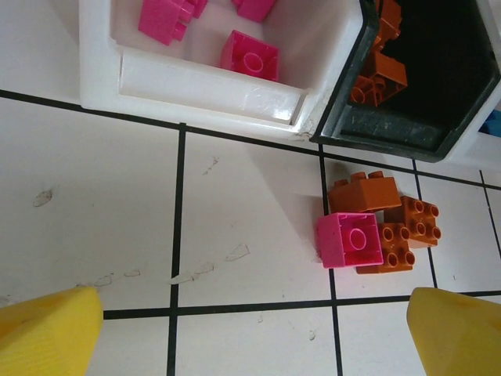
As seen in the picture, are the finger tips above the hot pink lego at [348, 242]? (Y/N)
N.
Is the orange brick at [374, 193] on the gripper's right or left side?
Easy: right.
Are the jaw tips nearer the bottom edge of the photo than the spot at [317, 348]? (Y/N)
N.
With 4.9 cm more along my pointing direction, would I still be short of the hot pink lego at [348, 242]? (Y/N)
Y
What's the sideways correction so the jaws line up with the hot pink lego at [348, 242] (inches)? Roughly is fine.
Roughly 2 in to the right.
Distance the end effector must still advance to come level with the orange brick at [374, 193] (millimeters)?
About 100 mm along the axis.
